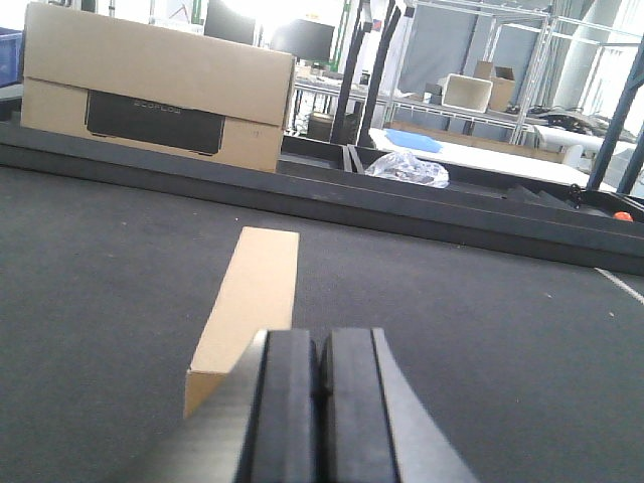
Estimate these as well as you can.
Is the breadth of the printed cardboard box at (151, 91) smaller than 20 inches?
Yes.
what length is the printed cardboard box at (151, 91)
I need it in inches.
18.2 inches.
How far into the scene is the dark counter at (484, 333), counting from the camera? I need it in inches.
26.5 inches.
